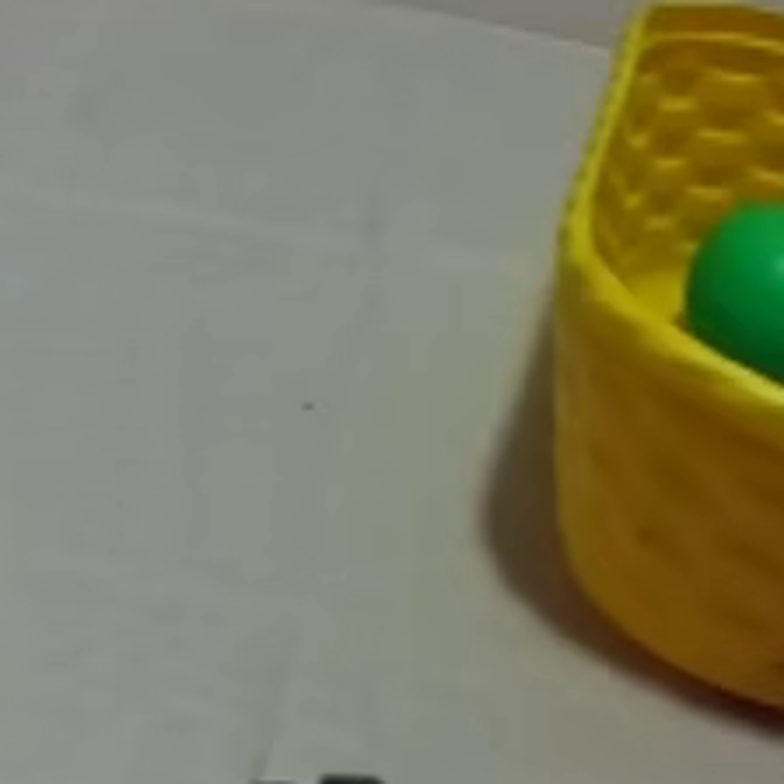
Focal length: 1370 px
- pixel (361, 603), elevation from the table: 0.0 centimetres
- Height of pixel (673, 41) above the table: 9.5 centimetres
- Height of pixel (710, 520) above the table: 6.4 centimetres
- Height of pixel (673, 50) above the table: 9.1 centimetres
